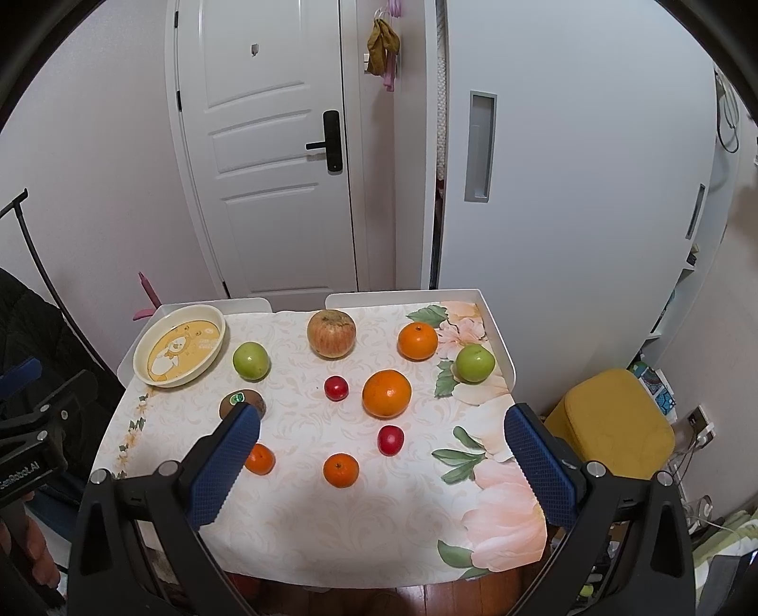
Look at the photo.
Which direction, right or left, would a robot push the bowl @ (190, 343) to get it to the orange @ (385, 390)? right
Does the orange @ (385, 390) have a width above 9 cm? no
